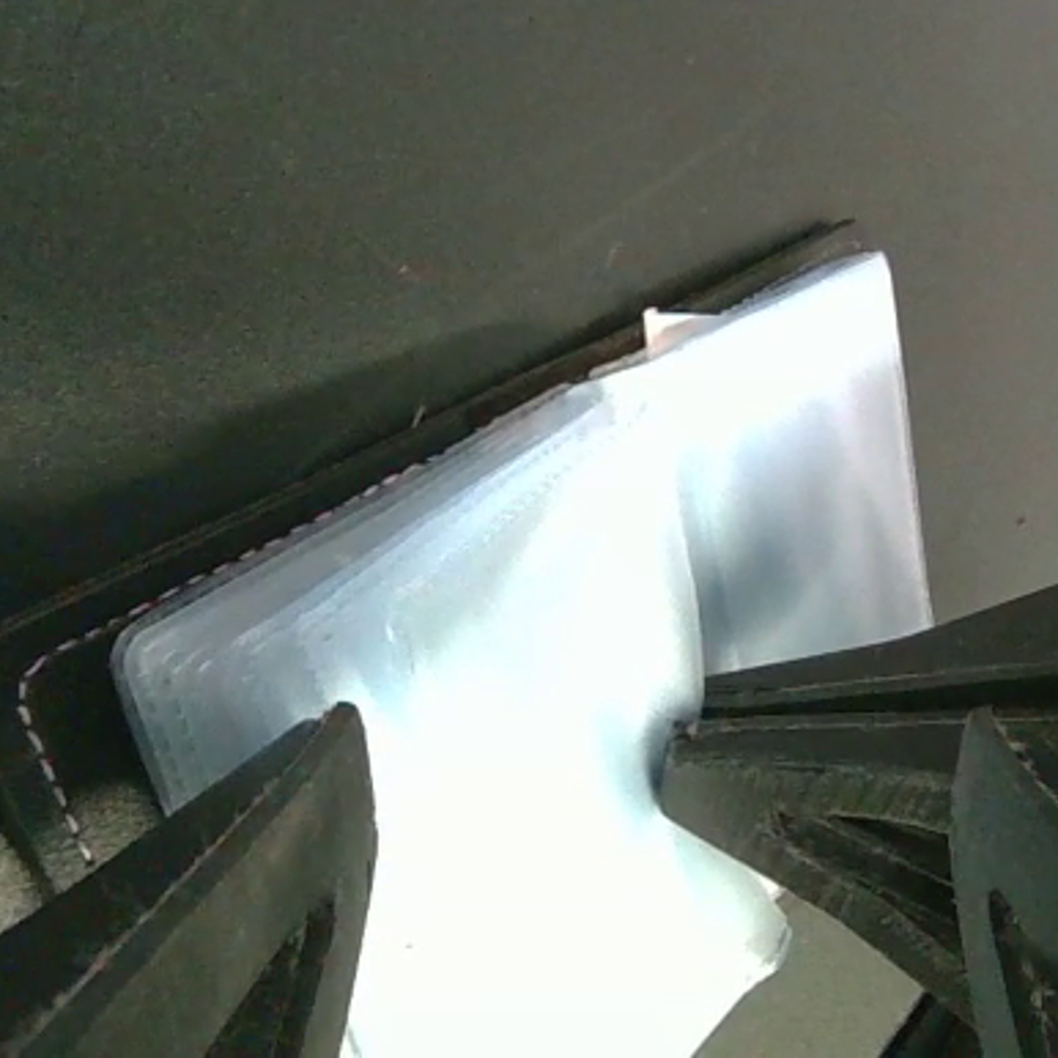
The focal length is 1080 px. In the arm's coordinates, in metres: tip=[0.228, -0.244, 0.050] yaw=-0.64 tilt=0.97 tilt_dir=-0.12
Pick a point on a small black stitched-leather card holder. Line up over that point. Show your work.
Small black stitched-leather card holder: pixel (37, 700)
Where the gripper would land: (441, 713)
Error right in the image ≈ -0.036 m
Error up in the image ≈ 0.007 m
Image right, in the arm's axes = (cos(yaw), sin(yaw)) = (cos(-0.64), sin(-0.64)) = (0.802, -0.597)
Image up, in the arm's axes = (-sin(yaw), cos(yaw)) = (0.597, 0.802)
Move = error right × image right + error up × image up = -0.036 × (0.802, -0.597) + 0.007 × (0.597, 0.802) = (-0.025, 0.027) m
Goal = tip + move = (0.228, -0.244) + (-0.025, 0.027) = (0.203, -0.217) m
Distance to move = √((-0.025)² + 0.027²) = 0.037 m
Lined up already (within 0.02 m)? 0.037 ≥ 0.02, so no
